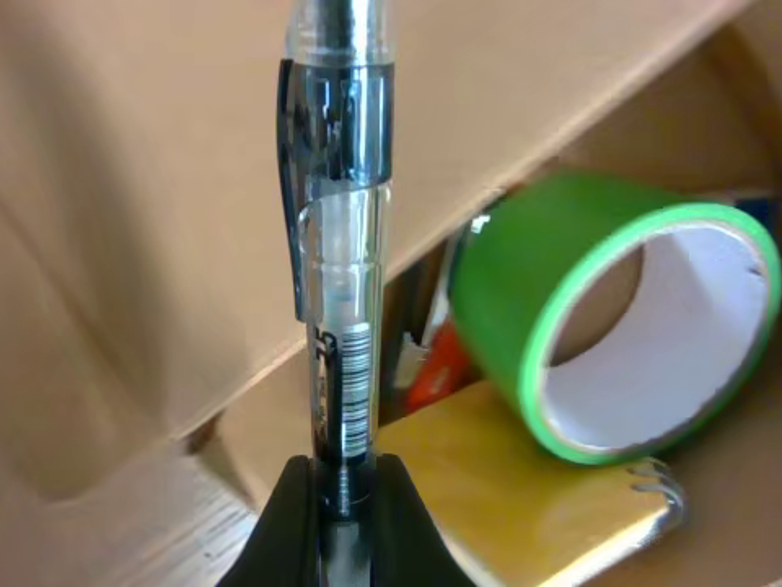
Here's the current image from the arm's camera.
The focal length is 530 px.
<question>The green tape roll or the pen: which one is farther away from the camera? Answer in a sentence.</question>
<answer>Of the green tape roll and the pen, the one sitting further away is the green tape roll.</answer>
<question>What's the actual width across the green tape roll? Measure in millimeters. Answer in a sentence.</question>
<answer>The span of the green tape roll from edge to edge is 84 millimeters.</answer>
